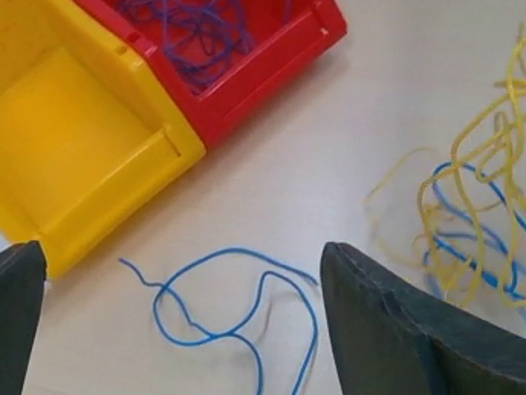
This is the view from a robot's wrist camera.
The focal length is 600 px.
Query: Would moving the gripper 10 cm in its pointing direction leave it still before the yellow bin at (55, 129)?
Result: Yep.
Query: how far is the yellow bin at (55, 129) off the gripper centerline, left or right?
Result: 9.9 cm to the left.
